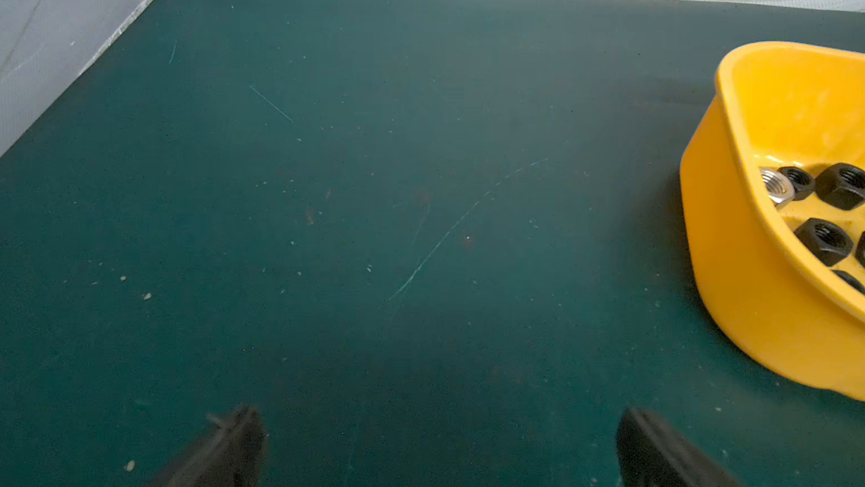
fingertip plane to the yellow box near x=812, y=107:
15.4 centimetres
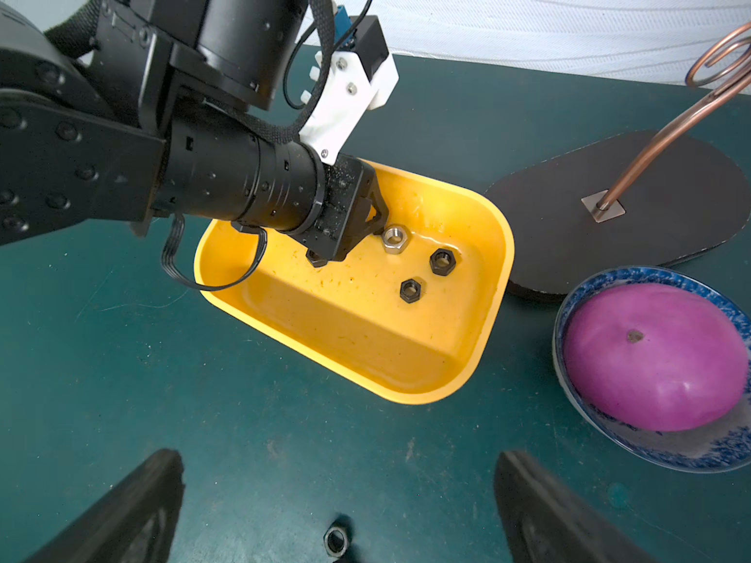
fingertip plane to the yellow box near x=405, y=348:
17.2 centimetres
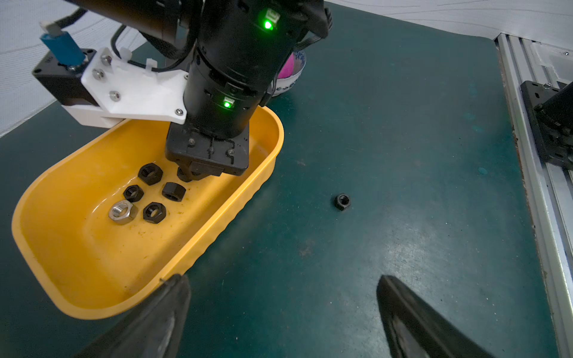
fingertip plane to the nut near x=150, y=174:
17.3 centimetres
